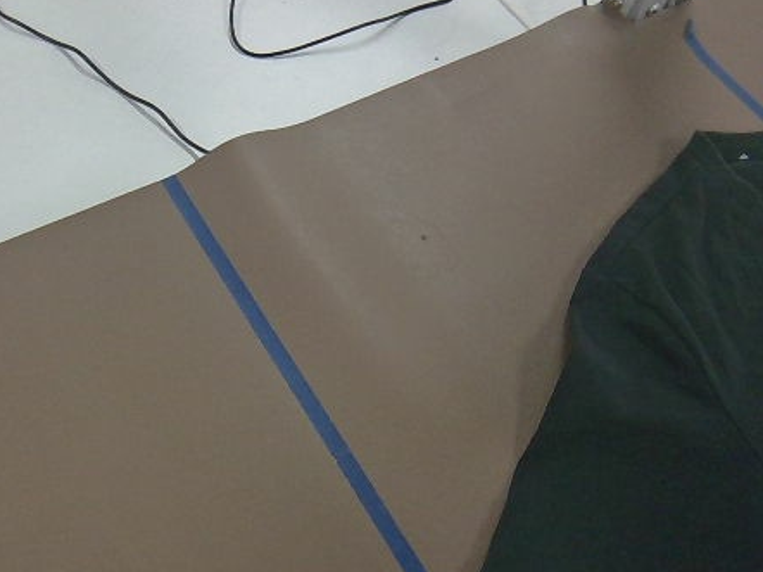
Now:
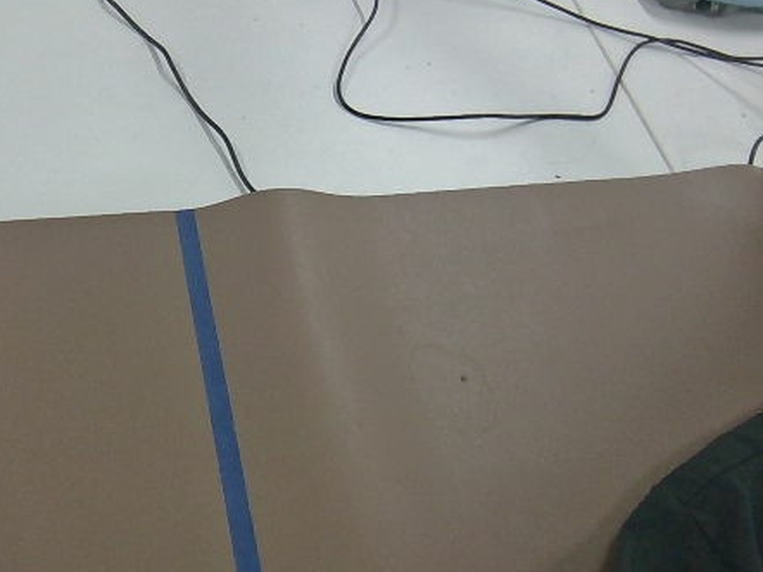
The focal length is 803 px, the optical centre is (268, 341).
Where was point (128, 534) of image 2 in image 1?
[227, 423]
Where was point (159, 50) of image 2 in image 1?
[71, 51]
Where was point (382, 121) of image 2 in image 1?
[280, 56]
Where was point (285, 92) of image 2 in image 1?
[191, 55]
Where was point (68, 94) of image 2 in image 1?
[11, 113]
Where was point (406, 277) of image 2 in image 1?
[355, 175]
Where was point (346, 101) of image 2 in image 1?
[244, 47]
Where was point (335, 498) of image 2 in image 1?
[363, 350]
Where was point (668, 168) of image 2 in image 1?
[523, 26]
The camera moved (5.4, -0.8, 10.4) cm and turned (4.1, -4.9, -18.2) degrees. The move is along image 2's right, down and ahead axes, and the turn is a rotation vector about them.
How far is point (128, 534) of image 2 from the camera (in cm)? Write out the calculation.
Match in image 1: (227, 423)
Lens distortion: small
Corrected for the turn = (227, 423) rotated by (-4.1, 4.9, 18.2) degrees = (262, 474)
Disparity in x = 262 - 128 = 134 px
Pixels from centre = 262 - 268 = -6 px
Depth = (focal length * move right - pixels from centre * move ahead) / disparity = (803 * 5.4 - (-6) * 10.4) / 134 = (4336.2 - (-62.4)) / 134 = 4398.6 / 134 = 32.8 cm
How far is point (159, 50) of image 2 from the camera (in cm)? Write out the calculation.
Match in image 1: (71, 51)
Lens distortion: small
Corrected for the turn = (71, 51) rotated by (-4.1, 4.9, 18.2) degrees = (233, 82)
Disparity in x = 233 - 159 = 74 px
Pixels from centre = 233 - 268 = -35 px
Depth = (focal length * move right - pixels from centre * move ahead) / disparity = (803 * 5.4 - (-35) * 10.4) / 74 = (4336.2 - (-364)) / 74 = 4700.2 / 74 = 63.5 cm
